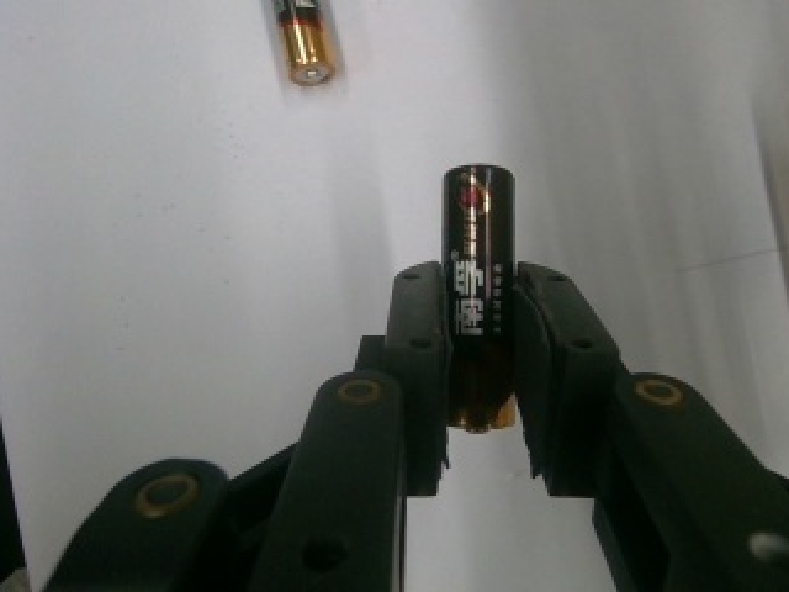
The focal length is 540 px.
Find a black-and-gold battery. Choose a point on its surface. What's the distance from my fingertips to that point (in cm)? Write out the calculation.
Where the fingertips would meet: at (477, 327), depth ≈ 11.2 cm
Black-and-gold battery: at (311, 30), depth ≈ 15.3 cm
Forward = object depth − fingertip depth = 15.3 − 11.2 = 4.1 cm
Right of the fingertips ≈ -4.4 cm
Down from the fingertips ≈ -8.3 cm
Straight-line distance = √(forward² + right² + down²) = √(4.1² + (-4.4)² + (-8.3)²) = 10.2 cm
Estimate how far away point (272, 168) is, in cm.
16.3
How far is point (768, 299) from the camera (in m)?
0.165
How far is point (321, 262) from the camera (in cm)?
16.3
